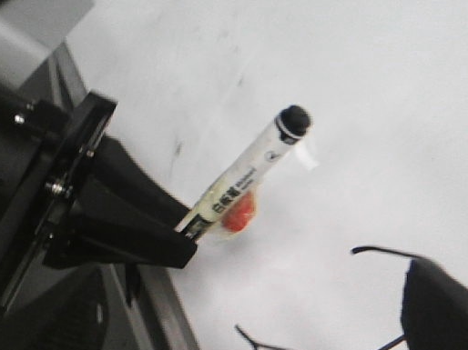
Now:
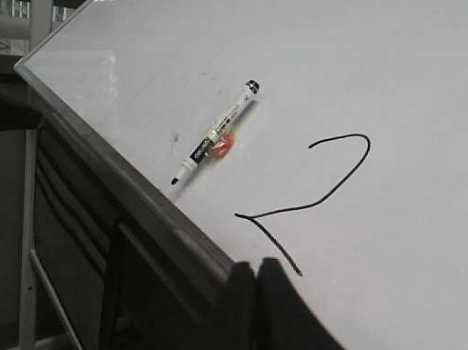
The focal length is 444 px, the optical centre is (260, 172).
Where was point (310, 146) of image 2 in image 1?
[353, 251]
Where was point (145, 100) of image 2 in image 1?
[147, 59]
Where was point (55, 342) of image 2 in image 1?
hidden
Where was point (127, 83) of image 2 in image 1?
[129, 18]
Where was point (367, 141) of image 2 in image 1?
hidden
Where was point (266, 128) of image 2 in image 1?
[296, 185]
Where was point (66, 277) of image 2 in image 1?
hidden
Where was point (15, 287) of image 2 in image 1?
hidden
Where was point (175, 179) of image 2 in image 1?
hidden
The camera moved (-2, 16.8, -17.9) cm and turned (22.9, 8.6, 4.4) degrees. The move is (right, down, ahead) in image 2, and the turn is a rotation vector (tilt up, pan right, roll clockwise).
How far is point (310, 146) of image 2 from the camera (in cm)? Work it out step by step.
Match in image 1: (353, 251)
Lens distortion: small
With the camera's turn undone = (353, 251) rotated by (-22.9, -8.6, -4.4) degrees = (308, 449)
Parallax in y = 449 − 146 = 303 px
Pixels from centre = 449 − 172 = 277 px
Depth = (focal length × move down − pixels from centre × move ahead) ÷ parallax = (444 × 16.8 − 277 × (-17.9)) ÷ 303 = (7459.2 − (-4958.3)) ÷ 303 = 12417.5 ÷ 303 = 41.0 cm
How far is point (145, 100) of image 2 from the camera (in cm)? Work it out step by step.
Match in image 1: (147, 59)
Lens distortion: small
With the camera's turn undone = (147, 59) rotated by (-22.9, -8.6, -4.4) degrees = (73, 250)
Parallax in y = 250 − 100 = 150 px
Pixels from centre = 250 − 172 = 78 px
Depth = (focal length × move down − pixels from centre × move ahead) ÷ parallax = (444 × 16.8 − 78 × (-17.9)) ÷ 150 = (7459.2 − (-1396.2)) ÷ 150 = 8855.4 ÷ 150 = 59.0 cm
